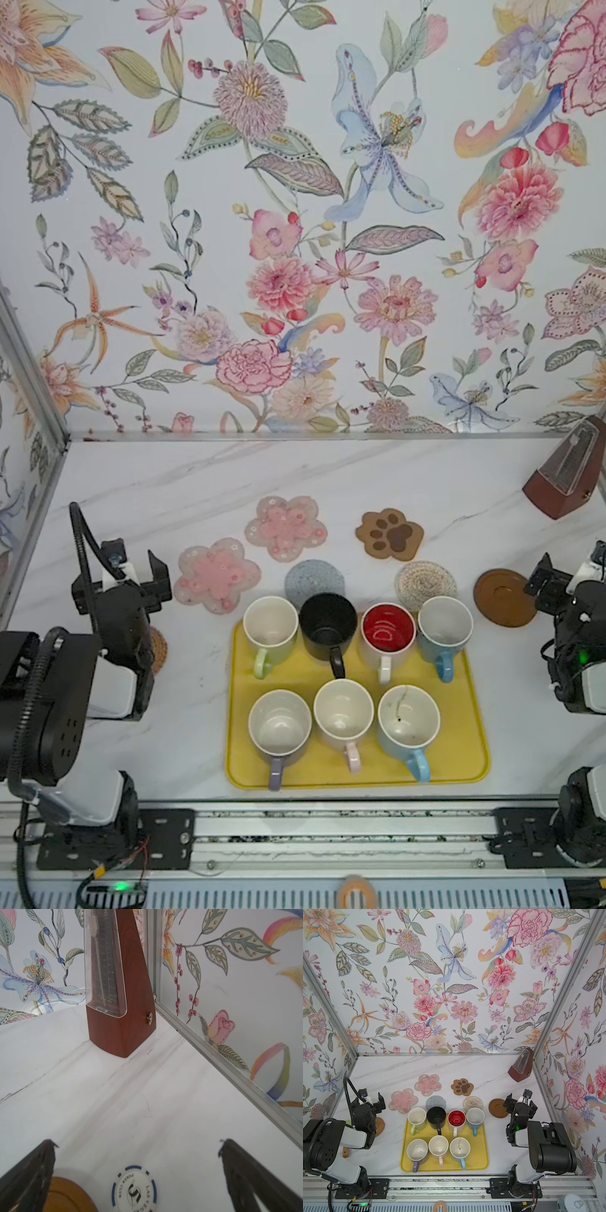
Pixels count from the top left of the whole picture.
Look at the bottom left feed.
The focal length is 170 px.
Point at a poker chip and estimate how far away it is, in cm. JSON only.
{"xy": [134, 1191], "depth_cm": 15.2}
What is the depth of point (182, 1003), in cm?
41.0
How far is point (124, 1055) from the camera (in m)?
0.272
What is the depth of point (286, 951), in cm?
19.5
